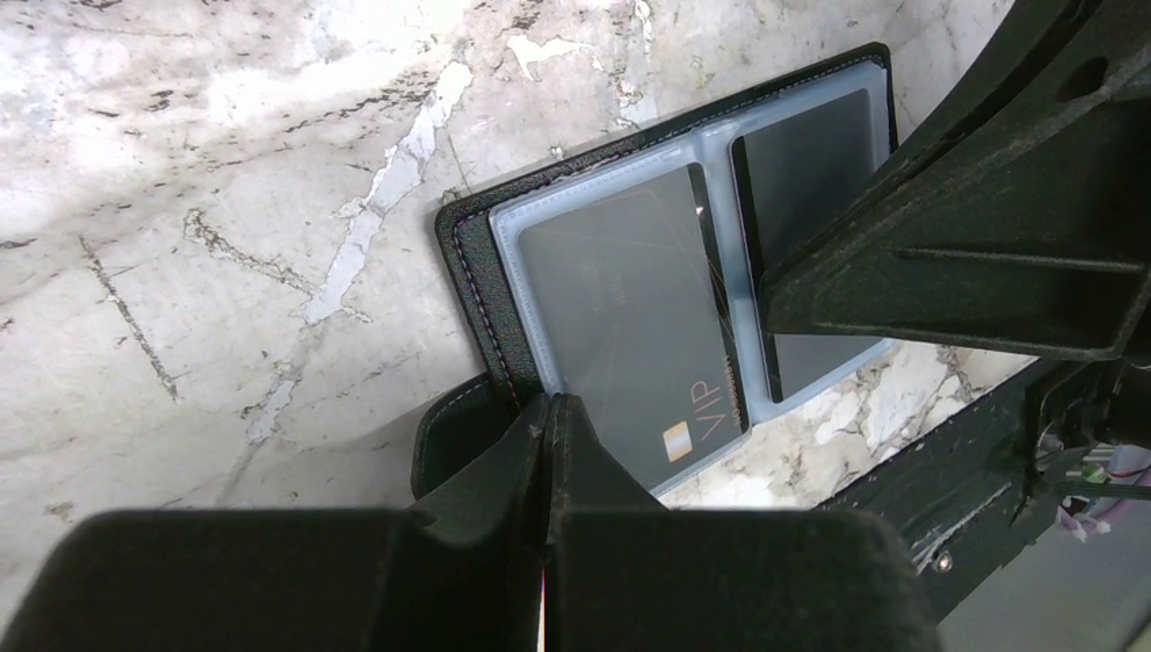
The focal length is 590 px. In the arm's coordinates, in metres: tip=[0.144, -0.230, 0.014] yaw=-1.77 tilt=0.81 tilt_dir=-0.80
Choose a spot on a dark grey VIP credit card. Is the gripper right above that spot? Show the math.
Dark grey VIP credit card: pixel (620, 265)
Spot straight below the gripper: (538, 398)
Error right in the picture ~ 0.020 m
Error up in the picture ~ 0.035 m
Picture right, in the arm's axes = (cos(yaw), sin(yaw)) = (cos(-1.77), sin(-1.77)) = (-0.198, -0.980)
Picture up, in the arm's axes = (-sin(yaw), cos(yaw)) = (0.980, -0.198)
Move = error right * picture right + error up * picture up = 0.020 * (-0.198, -0.980) + 0.035 * (0.980, -0.198) = (0.030, -0.027) m
Target = tip + move = (0.144, -0.230) + (0.030, -0.027) = (0.174, -0.257) m
Distance to move = sqrt(0.030**2 + (-0.027)**2) = 0.040 m
Lined up (within 0.02 m)? 0.040 >= 0.02, so no
